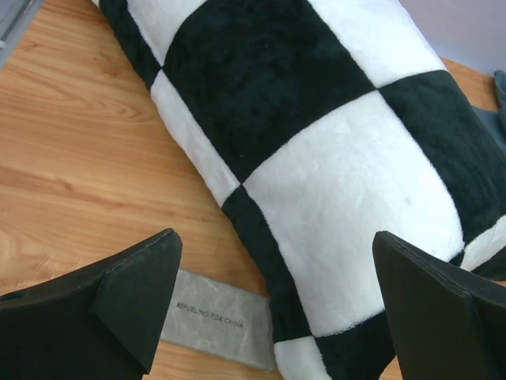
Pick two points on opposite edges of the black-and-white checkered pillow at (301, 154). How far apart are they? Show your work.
Real size ≈ 25.5 cm
Endpoints: (215, 199), (452, 79)
Apparent size = √((452 − 215)² + (199 − 79)²) = 266 px
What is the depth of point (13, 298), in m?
0.07
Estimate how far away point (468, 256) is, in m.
0.29
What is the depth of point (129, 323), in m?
0.10
